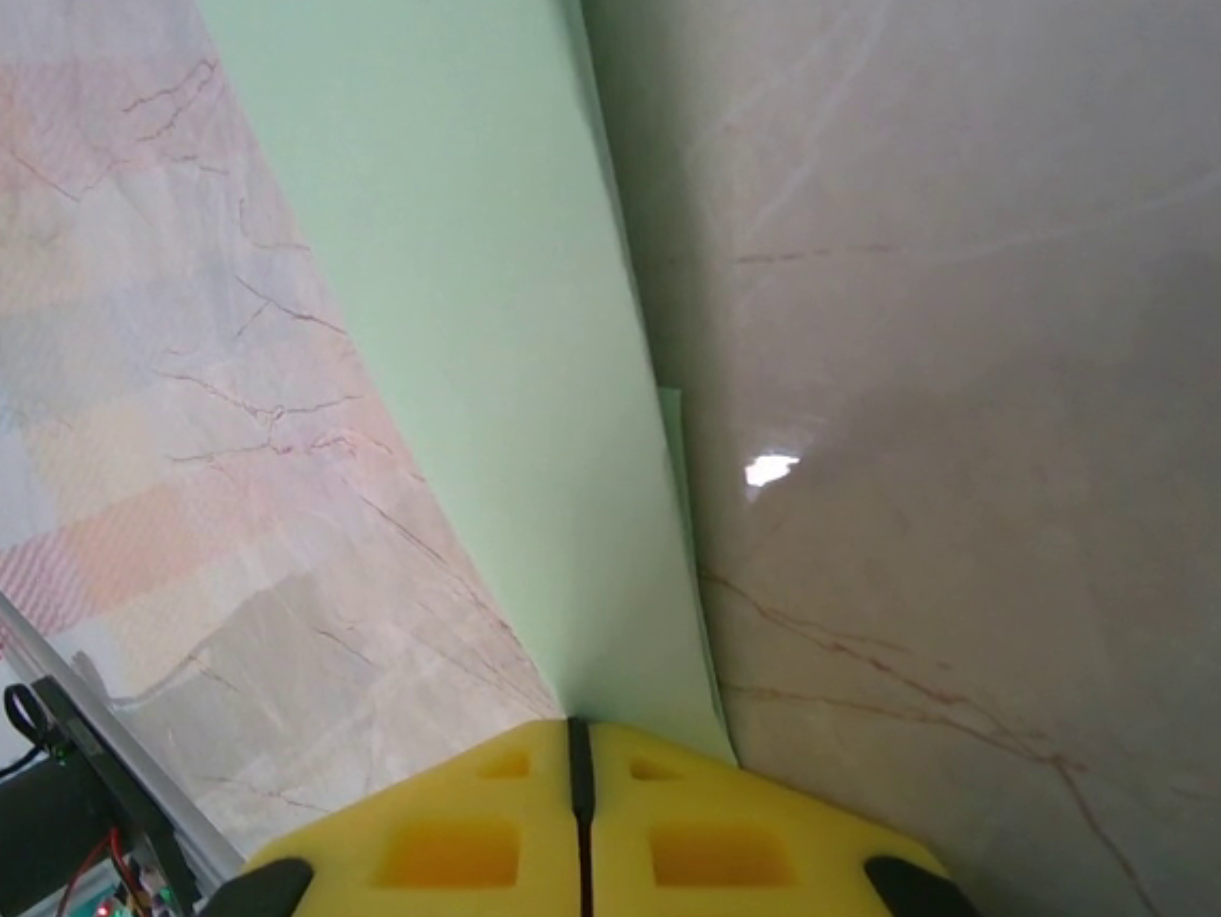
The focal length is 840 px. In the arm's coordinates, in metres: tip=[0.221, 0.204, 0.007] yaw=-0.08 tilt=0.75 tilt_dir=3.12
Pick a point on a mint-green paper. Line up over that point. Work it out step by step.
Mint-green paper: pixel (410, 73)
Where the gripper would land: (603, 755)
Error right in the picture ≈ -0.019 m
Error up in the picture ≈ 0.070 m
Picture right, in the arm's axes = (cos(yaw), sin(yaw)) = (cos(-0.08), sin(-0.08)) = (0.997, -0.080)
Picture up, in the arm's axes = (-sin(yaw), cos(yaw)) = (0.080, 0.997)
Move = error right × picture right + error up × picture up = -0.019 × (0.997, -0.080) + 0.070 × (0.080, 0.997) = (-0.013, 0.071) m
Goal = tip + move = (0.221, 0.204) + (-0.013, 0.071) = (0.208, 0.275) m
Distance to move = √((-0.013)² + 0.071²) = 0.072 m
Lined up before moving (within 0.02 m)? 0.072 ≥ 0.02, so no
